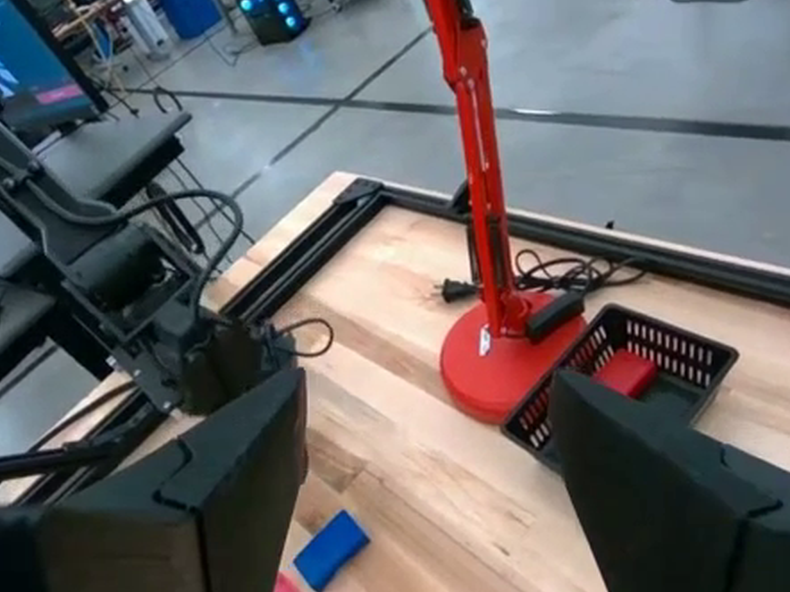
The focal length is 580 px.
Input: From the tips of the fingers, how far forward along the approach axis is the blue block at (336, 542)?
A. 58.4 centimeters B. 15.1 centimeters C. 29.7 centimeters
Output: C
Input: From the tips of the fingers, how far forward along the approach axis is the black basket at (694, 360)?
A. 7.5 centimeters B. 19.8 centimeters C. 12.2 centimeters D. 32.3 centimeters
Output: D
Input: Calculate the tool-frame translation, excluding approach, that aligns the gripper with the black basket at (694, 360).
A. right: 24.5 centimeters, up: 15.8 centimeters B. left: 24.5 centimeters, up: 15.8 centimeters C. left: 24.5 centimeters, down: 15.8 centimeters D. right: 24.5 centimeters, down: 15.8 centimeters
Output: D
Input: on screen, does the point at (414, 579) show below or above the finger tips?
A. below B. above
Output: A
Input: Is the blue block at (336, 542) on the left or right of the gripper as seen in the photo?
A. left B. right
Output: A
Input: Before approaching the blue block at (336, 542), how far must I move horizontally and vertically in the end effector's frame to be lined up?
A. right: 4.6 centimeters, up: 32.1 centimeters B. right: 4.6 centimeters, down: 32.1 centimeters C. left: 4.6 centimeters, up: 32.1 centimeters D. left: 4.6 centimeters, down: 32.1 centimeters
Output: D
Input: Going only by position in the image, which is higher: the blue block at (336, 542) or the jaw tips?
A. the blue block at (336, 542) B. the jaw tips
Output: B
